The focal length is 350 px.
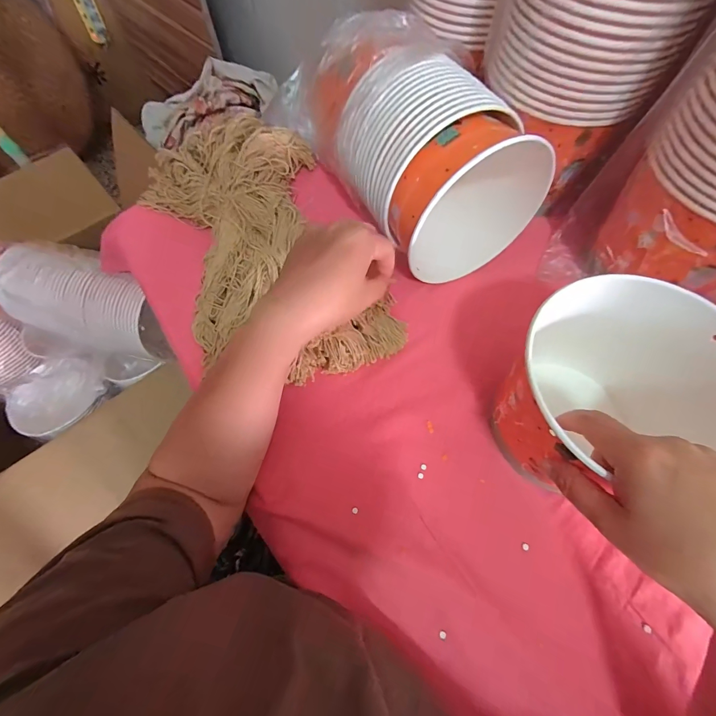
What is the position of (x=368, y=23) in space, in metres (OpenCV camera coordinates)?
(0.011, -0.358, 0.375)

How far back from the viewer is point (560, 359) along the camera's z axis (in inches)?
14.20

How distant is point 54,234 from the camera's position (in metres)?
1.07

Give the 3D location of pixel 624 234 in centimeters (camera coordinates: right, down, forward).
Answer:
(28.3, -13.1, 37.1)

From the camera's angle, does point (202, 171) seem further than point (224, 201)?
Yes

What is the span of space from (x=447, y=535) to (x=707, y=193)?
1.200 ft

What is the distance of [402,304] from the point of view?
1.348 ft

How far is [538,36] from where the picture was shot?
312 mm

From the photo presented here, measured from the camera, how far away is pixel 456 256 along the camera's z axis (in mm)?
412

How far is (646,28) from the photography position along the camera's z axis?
0.28 metres

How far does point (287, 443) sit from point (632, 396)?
325 millimetres

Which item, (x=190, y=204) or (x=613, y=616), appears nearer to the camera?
(x=613, y=616)

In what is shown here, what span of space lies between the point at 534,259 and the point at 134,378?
2.538 feet

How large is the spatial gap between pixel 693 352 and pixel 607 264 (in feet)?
0.53

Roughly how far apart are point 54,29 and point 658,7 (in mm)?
2256

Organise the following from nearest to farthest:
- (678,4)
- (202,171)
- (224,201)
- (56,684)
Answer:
1. (56,684)
2. (678,4)
3. (224,201)
4. (202,171)

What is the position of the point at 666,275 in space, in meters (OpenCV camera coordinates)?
(0.316, -0.084, 0.358)

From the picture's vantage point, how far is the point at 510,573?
30.0cm

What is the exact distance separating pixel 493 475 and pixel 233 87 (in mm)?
1101

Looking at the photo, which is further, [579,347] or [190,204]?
[190,204]

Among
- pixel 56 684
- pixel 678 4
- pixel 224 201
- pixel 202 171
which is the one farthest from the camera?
pixel 202 171

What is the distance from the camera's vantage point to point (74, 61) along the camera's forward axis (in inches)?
63.30

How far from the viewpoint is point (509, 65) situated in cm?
35.2
